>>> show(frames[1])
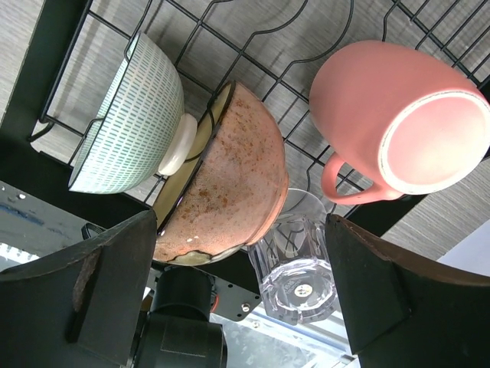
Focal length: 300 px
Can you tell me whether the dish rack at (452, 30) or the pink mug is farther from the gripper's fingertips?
The dish rack.
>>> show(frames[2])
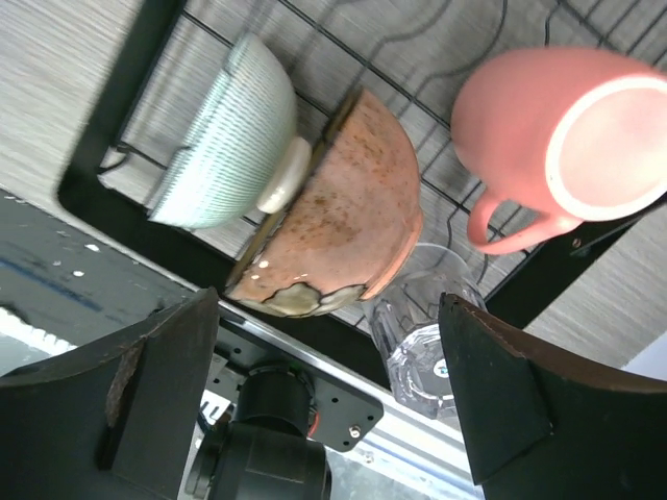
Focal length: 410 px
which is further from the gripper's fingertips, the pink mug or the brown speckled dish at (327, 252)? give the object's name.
The pink mug.
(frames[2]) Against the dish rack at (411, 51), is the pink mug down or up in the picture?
Down.
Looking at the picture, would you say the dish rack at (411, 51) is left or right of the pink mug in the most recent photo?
Left.
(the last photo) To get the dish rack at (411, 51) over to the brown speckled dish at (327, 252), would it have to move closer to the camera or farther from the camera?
Closer.
